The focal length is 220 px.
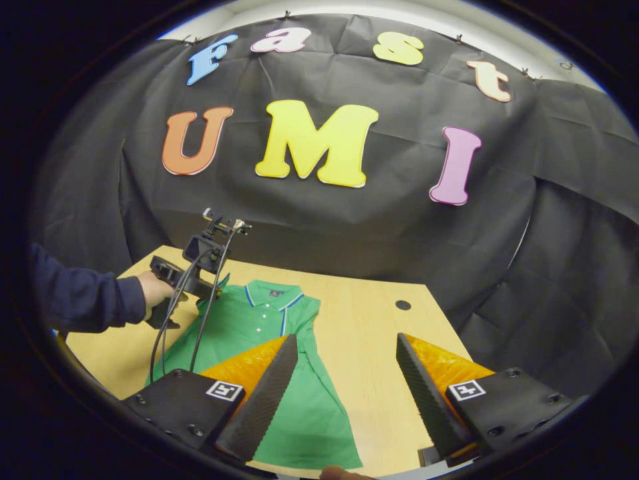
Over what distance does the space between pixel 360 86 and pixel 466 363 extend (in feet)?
2.61

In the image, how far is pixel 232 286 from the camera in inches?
24.38

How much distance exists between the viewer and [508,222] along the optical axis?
1.877ft

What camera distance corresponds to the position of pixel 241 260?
778mm

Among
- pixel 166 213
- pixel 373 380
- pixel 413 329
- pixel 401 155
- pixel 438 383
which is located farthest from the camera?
pixel 166 213

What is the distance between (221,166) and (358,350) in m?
0.75

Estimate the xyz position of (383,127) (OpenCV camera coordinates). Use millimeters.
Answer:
(187, -401, 563)

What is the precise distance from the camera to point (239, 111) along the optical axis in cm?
58.8

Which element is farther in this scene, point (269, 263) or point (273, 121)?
point (269, 263)

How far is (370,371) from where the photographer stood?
363 mm

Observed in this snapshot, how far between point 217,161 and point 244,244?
1.157 ft

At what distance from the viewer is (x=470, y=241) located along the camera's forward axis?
0.64m

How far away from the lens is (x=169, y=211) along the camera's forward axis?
0.70m

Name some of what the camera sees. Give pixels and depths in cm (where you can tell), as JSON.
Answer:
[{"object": "dark blue sleeve", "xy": [80, 297]}, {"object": "shirt", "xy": [260, 327], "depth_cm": 46.9}]

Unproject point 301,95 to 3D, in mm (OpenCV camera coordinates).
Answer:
(-79, -546, 556)

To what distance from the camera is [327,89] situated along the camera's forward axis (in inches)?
21.28

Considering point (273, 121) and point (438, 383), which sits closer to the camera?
point (438, 383)

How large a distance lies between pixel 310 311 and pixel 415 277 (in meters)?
0.44
